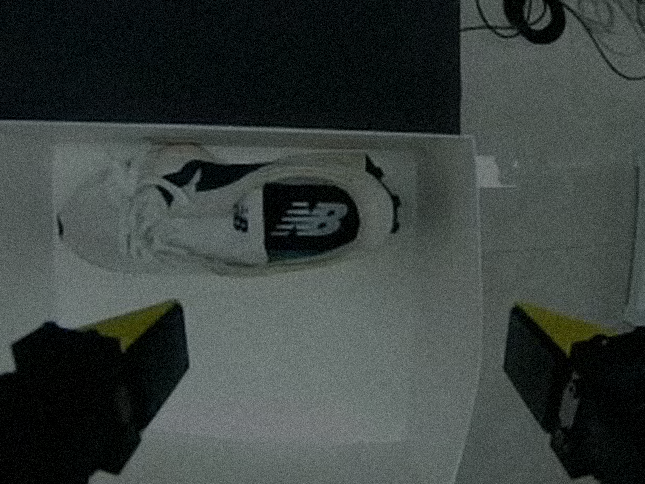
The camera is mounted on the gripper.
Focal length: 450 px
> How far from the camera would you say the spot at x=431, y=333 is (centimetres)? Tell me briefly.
It's about 35.8 centimetres away.
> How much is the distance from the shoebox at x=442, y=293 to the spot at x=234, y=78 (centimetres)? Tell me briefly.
It's about 25.9 centimetres.
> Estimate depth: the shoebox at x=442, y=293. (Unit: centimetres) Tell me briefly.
Depth: 32.8 centimetres.
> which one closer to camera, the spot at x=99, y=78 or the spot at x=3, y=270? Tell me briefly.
The closer one is the spot at x=3, y=270.
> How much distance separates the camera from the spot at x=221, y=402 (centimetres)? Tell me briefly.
It's 42.2 centimetres away.
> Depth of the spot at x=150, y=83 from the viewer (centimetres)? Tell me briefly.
Approximately 37.9 centimetres.
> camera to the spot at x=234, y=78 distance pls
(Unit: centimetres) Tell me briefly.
It's about 37.9 centimetres away.
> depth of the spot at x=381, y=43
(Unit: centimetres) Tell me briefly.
Around 37.3 centimetres.
